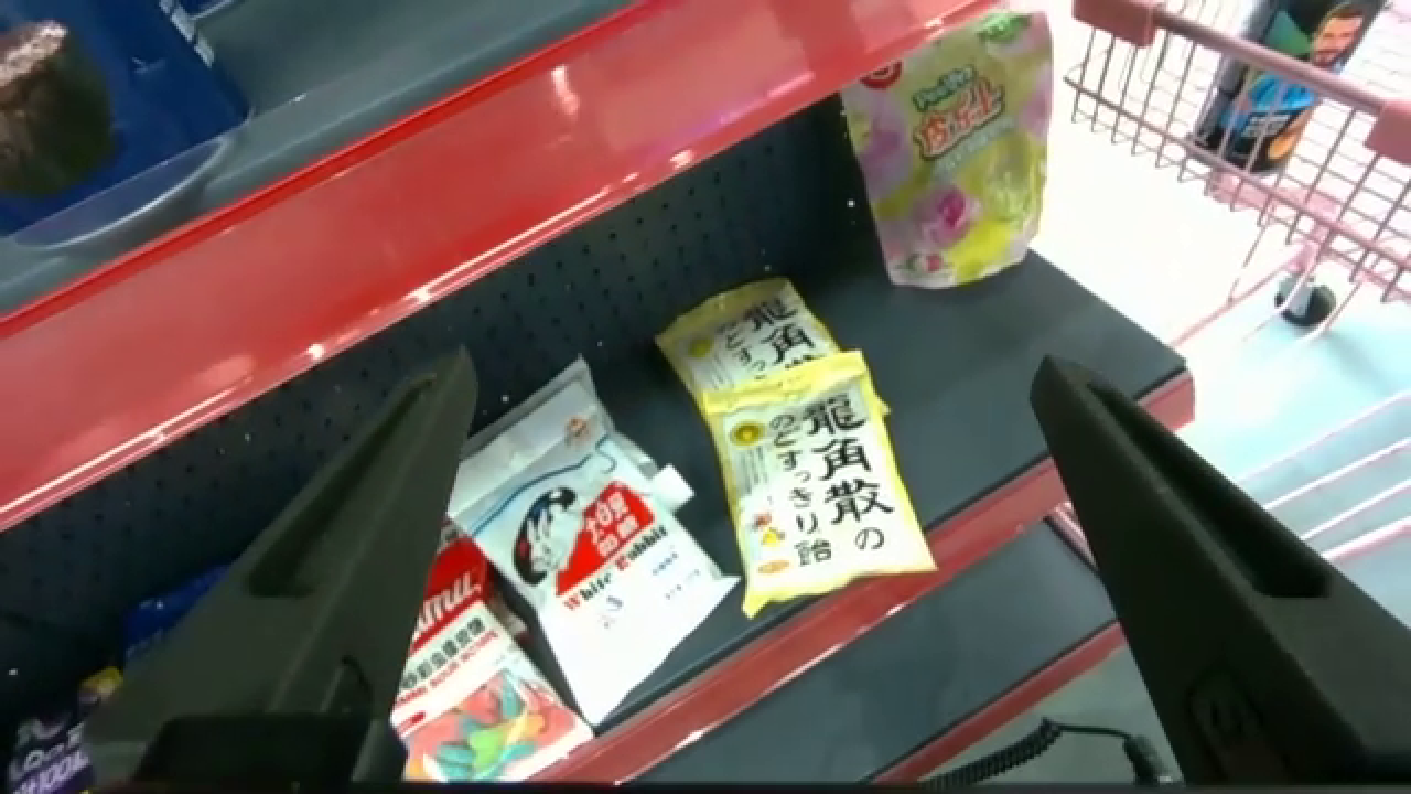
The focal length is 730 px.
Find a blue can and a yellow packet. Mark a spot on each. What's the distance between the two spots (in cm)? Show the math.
Blue can: pixel (120, 98), depth ≈ 15.3 cm
Yellow packet: pixel (821, 503), depth ≈ 51.8 cm
Difference in the image plane ≈ 24.4 cm
Depth difference = 51.8 - 15.3 = 36.5 cm
Distance = sqrt(difference in the image plane^2 + depth difference^2) = sqrt(24.4^2 + 36.5^2) = 43.9 cm
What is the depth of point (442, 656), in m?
0.504
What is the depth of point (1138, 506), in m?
0.097
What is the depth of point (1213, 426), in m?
1.012
